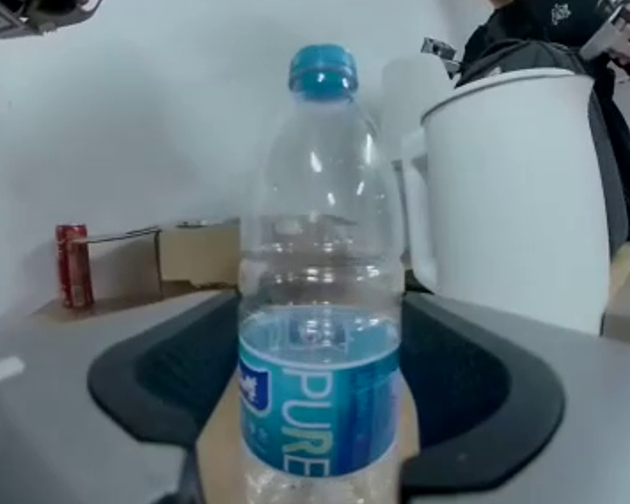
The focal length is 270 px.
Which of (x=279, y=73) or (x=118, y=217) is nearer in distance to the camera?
(x=118, y=217)

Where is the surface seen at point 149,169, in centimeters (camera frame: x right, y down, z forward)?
(-32.6, -14.4, 45.9)

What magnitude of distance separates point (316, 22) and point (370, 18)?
23.4 cm

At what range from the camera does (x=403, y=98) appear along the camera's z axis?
344mm

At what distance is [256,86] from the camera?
52.7 centimetres

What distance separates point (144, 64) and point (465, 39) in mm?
1326

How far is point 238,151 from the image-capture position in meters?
0.53

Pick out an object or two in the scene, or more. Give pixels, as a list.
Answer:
- water bottle (318,252)
- white jug (515,197)
- red can (71,265)
- cardboard box (201,249)
- wooden table (210,499)

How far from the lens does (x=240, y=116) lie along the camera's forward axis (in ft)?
1.71

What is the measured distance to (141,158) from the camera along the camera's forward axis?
0.45 metres

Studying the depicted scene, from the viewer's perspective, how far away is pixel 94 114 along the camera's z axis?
390mm

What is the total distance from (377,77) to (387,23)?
263 millimetres

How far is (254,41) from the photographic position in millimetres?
506

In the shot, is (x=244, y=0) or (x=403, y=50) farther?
(x=403, y=50)

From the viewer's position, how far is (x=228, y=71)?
0.49 meters

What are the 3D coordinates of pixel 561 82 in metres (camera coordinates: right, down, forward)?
(0.151, -0.089, 0.103)

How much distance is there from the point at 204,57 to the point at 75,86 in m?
0.29

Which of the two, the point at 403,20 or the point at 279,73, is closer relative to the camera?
the point at 279,73
